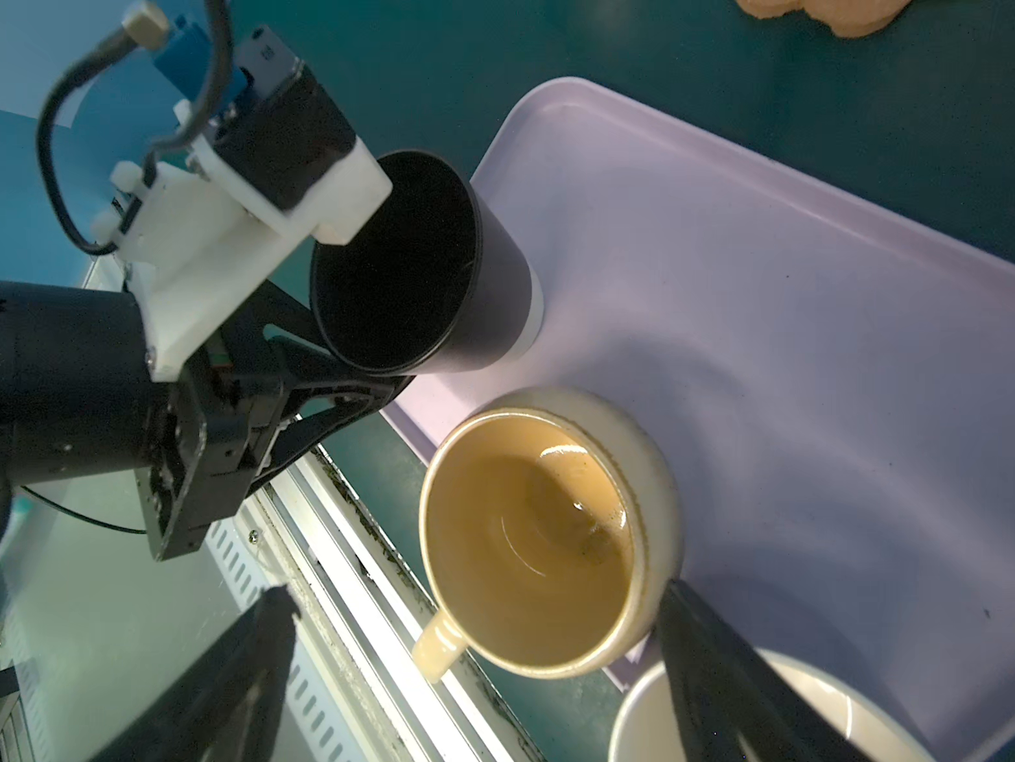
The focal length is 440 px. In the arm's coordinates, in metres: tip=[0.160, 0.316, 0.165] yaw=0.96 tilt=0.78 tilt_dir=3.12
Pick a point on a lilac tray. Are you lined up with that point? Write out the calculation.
Lilac tray: at (845, 368)
Spot straight below the gripper: (599, 508)
Offset right in the image ≈ 0.104 m
Offset up in the image ≈ 0.058 m
Image right, in the arm's axes = (cos(yaw), sin(yaw)) = (cos(0.96), sin(0.96)) = (0.574, 0.819)
Image up, in the arm's axes = (-sin(yaw), cos(yaw)) = (-0.819, 0.574)
Move = offset right × image right + offset up × image up = 0.104 × (0.574, 0.819) + 0.058 × (-0.819, 0.574) = (0.012, 0.118) m
Target = tip + move = (0.160, 0.316) + (0.012, 0.118) = (0.172, 0.434) m
Distance to move = √(0.012² + 0.118²) = 0.119 m
Lined up (within 0.02 m)? 0.119 ≥ 0.02, so no
